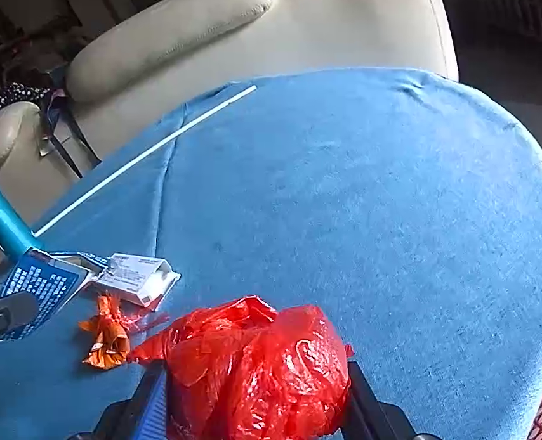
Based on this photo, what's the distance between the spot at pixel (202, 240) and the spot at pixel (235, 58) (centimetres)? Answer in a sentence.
As the crow flies, the spot at pixel (202, 240) to the spot at pixel (235, 58) is 54.4 centimetres.
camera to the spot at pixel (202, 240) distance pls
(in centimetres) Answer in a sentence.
The spot at pixel (202, 240) sits 40.1 centimetres from the camera.
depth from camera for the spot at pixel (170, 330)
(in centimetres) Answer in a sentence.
The spot at pixel (170, 330) lies at roughly 12.5 centimetres from the camera.
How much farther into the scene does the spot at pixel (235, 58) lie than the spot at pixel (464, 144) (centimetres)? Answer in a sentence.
The additional distance from the camera to the spot at pixel (235, 58), beyond the spot at pixel (464, 144), is 43.1 centimetres.
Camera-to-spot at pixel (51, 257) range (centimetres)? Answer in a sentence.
The camera sees the spot at pixel (51, 257) at a depth of 19.3 centimetres.
